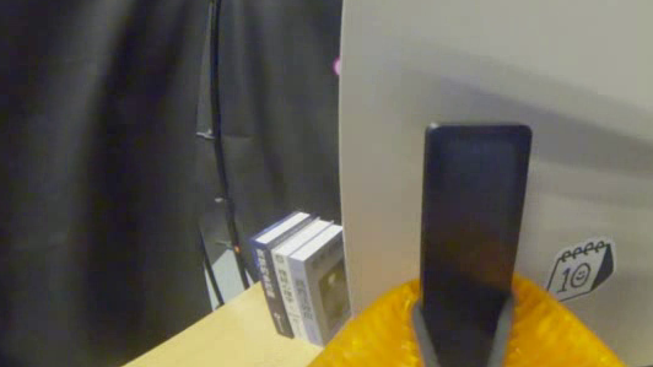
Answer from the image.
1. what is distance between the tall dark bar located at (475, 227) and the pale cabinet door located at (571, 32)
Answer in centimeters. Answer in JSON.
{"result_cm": 7.5}
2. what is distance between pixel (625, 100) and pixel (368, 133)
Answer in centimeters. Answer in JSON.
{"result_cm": 8.6}
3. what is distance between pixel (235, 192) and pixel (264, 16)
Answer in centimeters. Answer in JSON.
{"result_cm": 44.9}
